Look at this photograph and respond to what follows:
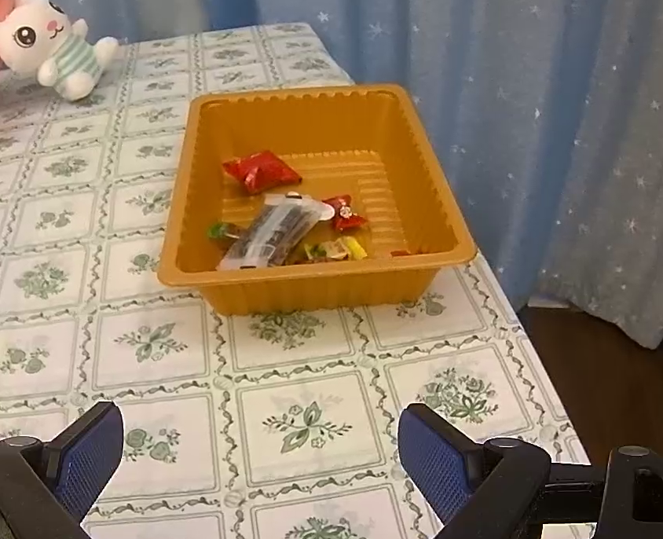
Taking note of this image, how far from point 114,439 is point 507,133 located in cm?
101.5

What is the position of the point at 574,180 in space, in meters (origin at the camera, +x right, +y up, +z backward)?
(0.528, 0.190, -1.188)

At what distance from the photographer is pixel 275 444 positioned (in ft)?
1.160

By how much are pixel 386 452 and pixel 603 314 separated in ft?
4.049

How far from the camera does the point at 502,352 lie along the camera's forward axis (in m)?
0.407

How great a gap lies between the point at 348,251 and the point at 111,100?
1.396 ft

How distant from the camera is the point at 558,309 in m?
1.465

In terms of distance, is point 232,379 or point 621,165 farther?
point 621,165

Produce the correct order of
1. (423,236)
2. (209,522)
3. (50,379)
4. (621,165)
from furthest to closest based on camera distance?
1. (621,165)
2. (423,236)
3. (50,379)
4. (209,522)

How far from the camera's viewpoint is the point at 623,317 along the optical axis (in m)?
1.358

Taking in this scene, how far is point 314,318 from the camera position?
43.1cm

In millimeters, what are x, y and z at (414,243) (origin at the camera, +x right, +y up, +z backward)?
(68, 21, -480)

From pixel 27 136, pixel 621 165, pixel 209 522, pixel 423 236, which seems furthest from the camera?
pixel 621 165

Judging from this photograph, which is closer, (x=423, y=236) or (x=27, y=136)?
(x=423, y=236)

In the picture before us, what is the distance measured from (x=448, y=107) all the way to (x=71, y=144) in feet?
2.222

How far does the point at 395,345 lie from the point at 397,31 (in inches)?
28.92

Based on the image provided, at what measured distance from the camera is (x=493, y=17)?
35.34 inches

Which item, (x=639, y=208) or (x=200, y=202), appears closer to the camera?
(x=200, y=202)

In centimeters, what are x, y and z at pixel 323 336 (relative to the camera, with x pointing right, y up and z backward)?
(-0.6, -4.8, -41.9)

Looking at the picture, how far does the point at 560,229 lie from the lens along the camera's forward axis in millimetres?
1285

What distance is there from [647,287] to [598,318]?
0.201 metres

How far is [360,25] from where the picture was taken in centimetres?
96.7

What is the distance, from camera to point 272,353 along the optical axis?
1.335ft
